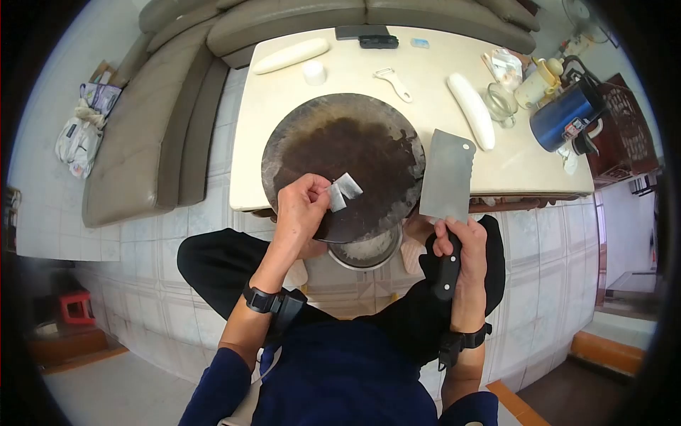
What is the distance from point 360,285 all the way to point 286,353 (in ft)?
1.872

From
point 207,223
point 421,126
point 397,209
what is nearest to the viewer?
point 397,209

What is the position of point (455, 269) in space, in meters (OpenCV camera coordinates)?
(0.162, 0.063, 0.271)

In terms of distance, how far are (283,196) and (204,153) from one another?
2.971 ft

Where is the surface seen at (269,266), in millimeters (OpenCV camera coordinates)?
(-99, 60, 298)

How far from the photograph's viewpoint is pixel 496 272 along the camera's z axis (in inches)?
14.03

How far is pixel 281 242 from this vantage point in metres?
0.298

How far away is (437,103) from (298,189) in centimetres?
39.5

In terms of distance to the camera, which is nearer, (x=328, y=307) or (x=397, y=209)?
(x=397, y=209)

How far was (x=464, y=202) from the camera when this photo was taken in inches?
11.69

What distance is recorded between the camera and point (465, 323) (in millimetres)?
273

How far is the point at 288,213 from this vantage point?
0.301 metres

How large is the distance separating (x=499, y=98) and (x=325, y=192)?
51.5cm

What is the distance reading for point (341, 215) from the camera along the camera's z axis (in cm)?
37.9

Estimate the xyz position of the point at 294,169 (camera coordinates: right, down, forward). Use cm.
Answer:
(-8.3, -10.4, 39.4)

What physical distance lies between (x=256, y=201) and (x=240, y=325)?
0.834 ft

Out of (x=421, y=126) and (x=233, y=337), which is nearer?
(x=233, y=337)

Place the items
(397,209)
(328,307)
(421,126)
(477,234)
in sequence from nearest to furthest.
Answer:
(477,234) < (397,209) < (421,126) < (328,307)

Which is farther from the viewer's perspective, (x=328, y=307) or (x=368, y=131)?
(x=328, y=307)

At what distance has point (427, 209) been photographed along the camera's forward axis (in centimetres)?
31.2

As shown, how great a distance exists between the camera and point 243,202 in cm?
44.0

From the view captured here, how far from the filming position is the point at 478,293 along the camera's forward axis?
0.253 meters

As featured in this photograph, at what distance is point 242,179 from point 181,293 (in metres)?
0.961
